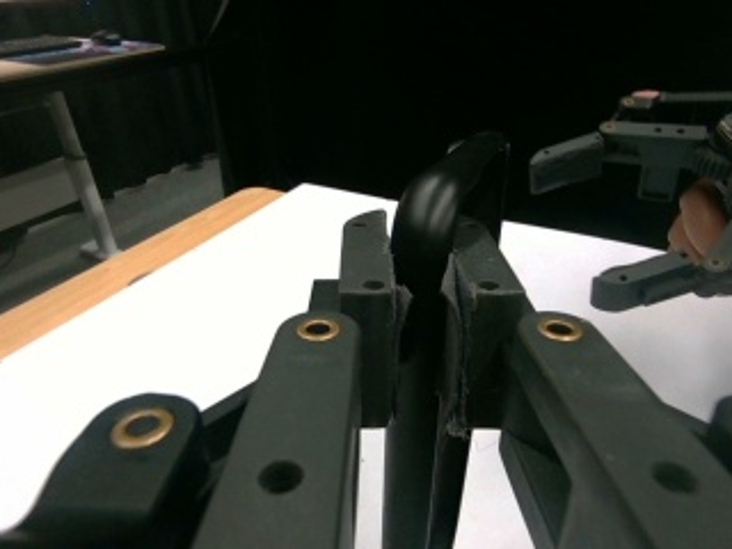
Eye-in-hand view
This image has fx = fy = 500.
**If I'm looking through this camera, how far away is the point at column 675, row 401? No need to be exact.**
about 33 cm

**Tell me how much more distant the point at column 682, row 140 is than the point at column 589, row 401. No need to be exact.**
about 18 cm

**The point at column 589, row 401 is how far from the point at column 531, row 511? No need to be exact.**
about 2 cm

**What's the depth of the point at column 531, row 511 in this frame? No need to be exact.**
about 7 cm

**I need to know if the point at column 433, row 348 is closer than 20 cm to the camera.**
yes

